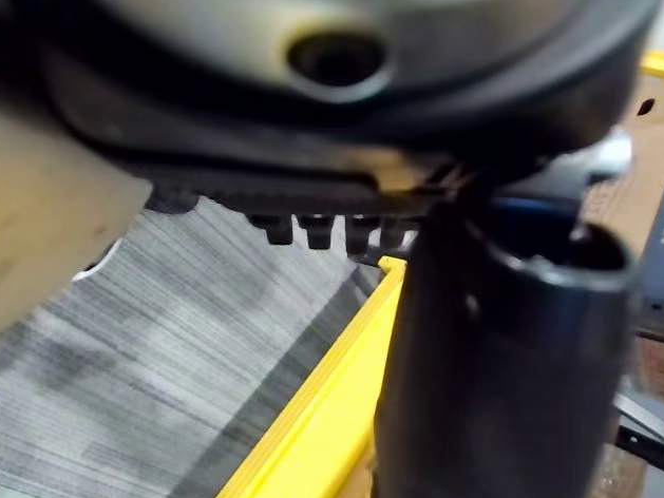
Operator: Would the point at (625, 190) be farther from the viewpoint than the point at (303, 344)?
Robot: No.
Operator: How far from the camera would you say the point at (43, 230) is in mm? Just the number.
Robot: 63
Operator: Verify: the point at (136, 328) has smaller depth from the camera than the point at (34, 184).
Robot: No.
